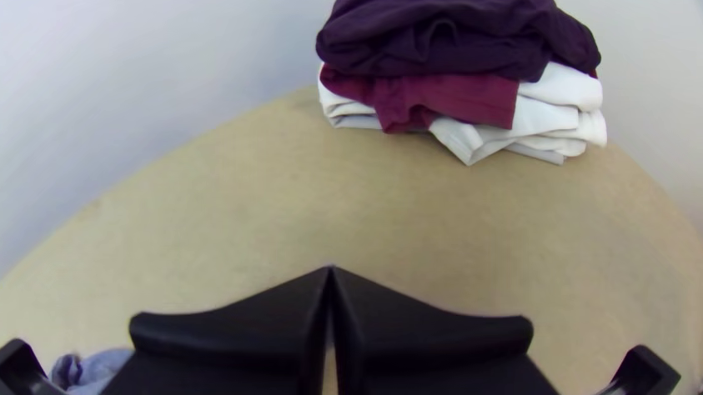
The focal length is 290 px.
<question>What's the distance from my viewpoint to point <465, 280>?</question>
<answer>about 18.2 centimeters</answer>
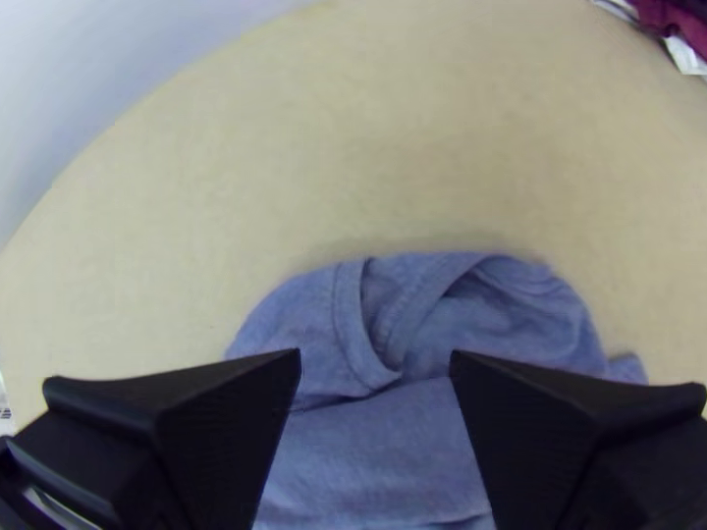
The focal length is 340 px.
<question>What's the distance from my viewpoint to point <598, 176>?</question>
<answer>about 20.3 centimeters</answer>
